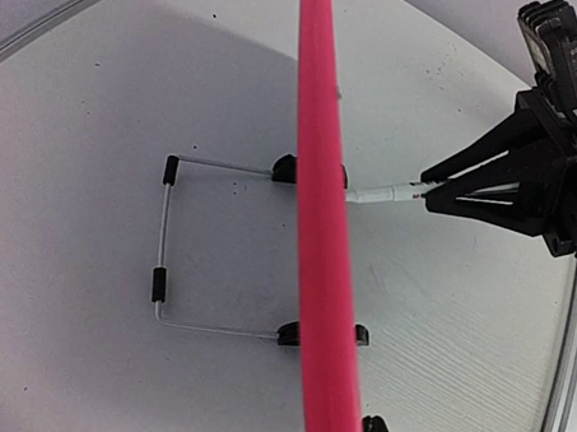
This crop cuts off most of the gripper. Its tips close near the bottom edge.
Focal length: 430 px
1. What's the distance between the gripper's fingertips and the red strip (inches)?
2.1
